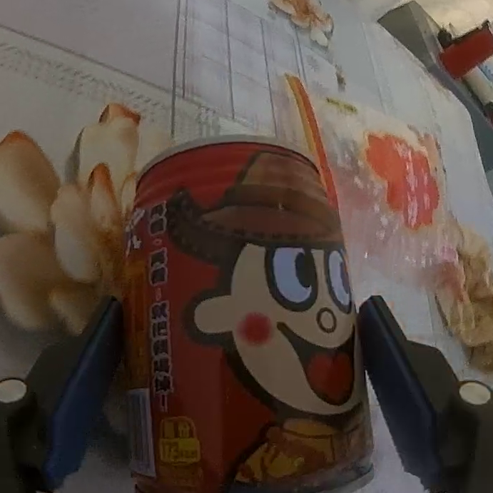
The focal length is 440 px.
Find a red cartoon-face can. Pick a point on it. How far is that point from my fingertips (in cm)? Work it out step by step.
Where the fingertips would meet: at (233, 313), depth ≈ 13.1 cm
Red cartoon-face can: at (249, 412), depth ≈ 7.8 cm
Ahead = object depth − fingertip depth = 7.8 − 13.1 = -5.3 cm
Right of the fingertips ≈ 0.3 cm
Down from the fingertips ≈ 0.7 cm
Straight-line distance = √(ahead² + right² + down²) = √((-5.3)² + 0.3² + 0.7²) = 5.4 cm
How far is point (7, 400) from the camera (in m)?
0.068
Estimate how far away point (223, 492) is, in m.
0.072
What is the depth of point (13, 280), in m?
0.120
